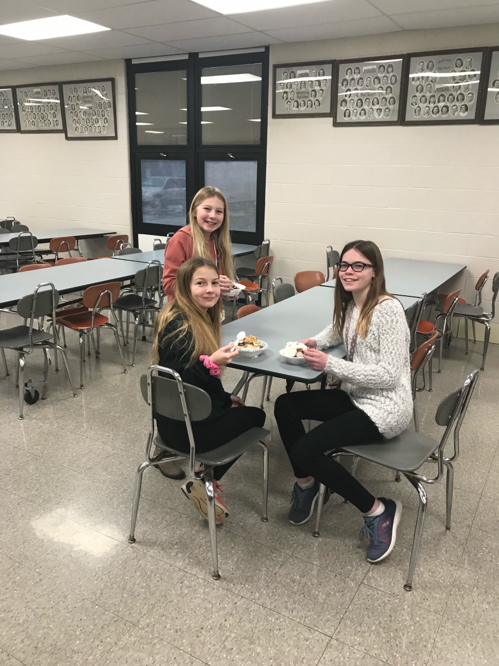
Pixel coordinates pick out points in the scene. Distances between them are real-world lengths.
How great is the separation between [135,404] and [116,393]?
0.25 metres

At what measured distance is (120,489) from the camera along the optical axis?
235 cm

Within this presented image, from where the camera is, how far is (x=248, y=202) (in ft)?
19.2

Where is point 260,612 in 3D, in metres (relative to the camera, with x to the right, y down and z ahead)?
(0.04, 0.95, 1.67)

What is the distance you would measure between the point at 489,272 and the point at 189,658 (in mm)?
4243

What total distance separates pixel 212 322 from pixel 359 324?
59cm

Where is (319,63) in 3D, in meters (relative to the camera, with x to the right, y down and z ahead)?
(0.70, -2.70, 4.93)

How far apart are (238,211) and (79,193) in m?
2.55

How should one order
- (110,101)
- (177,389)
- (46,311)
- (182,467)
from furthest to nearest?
(110,101), (46,311), (182,467), (177,389)

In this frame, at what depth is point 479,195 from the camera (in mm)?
4512

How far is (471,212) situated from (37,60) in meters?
5.66

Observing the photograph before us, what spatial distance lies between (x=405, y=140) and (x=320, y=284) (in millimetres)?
1914

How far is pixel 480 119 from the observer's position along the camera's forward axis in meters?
4.35

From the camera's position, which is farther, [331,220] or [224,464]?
[331,220]

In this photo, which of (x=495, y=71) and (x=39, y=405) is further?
(x=495, y=71)

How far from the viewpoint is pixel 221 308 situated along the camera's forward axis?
2117 mm

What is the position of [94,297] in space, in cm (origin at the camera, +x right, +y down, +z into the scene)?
(-109, -25, 345)

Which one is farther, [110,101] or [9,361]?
[110,101]

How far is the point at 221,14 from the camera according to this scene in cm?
422

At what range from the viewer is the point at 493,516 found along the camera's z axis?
2197mm

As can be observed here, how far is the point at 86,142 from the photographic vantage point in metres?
6.70

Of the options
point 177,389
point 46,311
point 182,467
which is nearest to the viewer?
point 177,389

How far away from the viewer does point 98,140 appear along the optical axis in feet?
21.6
